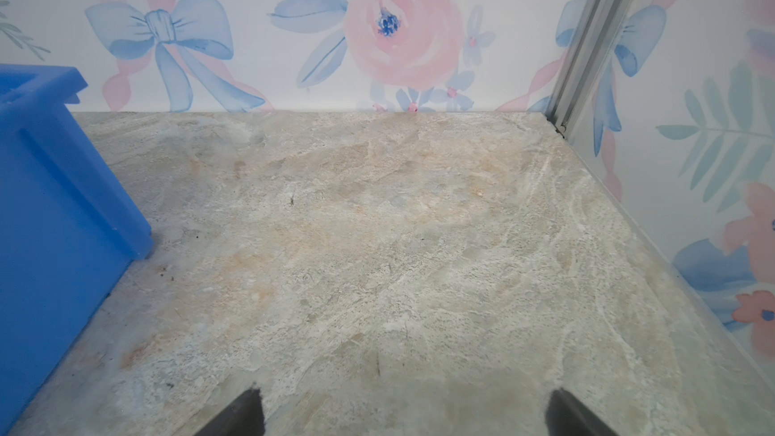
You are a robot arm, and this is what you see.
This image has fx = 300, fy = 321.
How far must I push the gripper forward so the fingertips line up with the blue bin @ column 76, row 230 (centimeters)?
around 9.9 centimeters
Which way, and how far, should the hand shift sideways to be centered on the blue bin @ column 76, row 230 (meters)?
left: 0.205 meters
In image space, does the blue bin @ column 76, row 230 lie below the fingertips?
no
